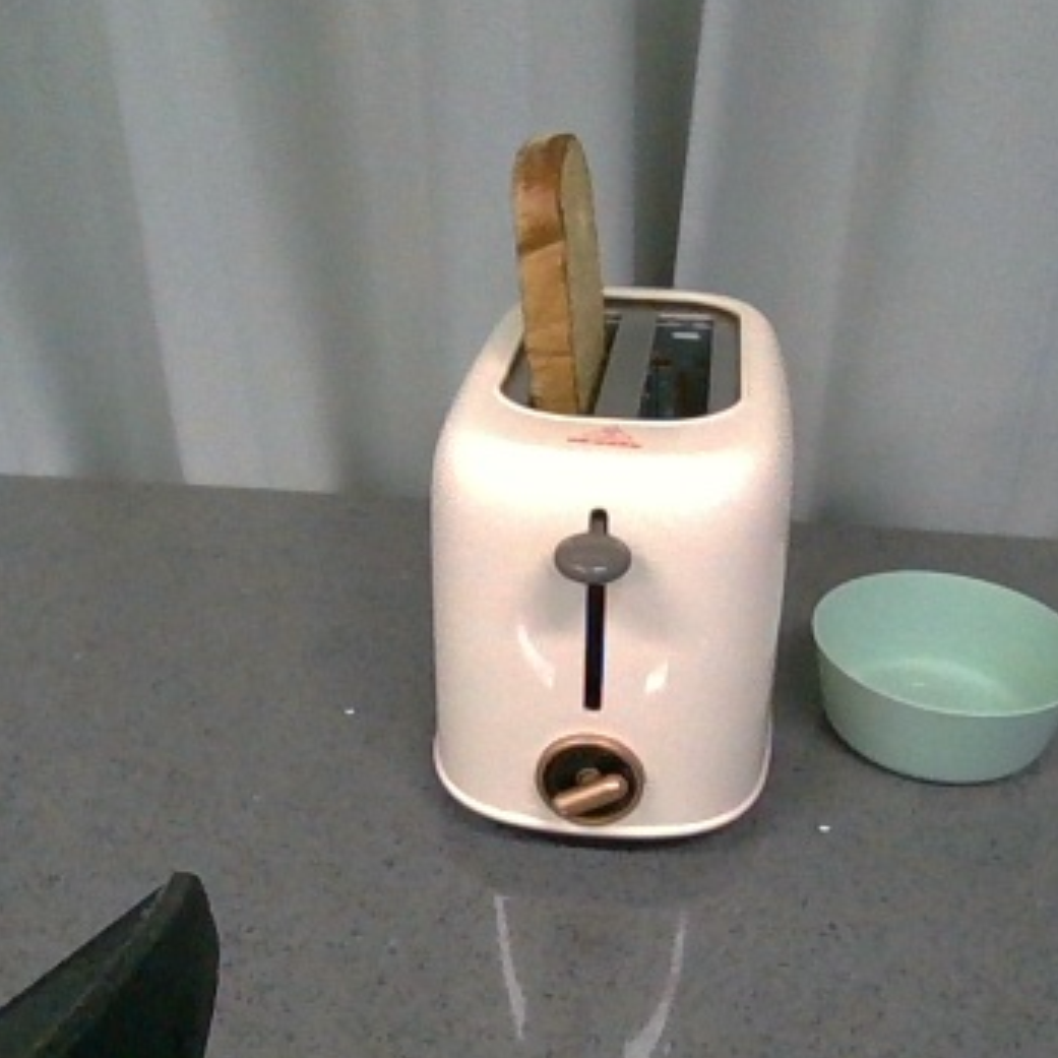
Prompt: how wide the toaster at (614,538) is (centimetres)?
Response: ~12.0 cm

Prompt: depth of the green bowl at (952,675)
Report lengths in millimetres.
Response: ~587 mm

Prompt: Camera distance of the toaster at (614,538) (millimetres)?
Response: ~387 mm

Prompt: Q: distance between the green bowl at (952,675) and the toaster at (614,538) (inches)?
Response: ~10.4 in

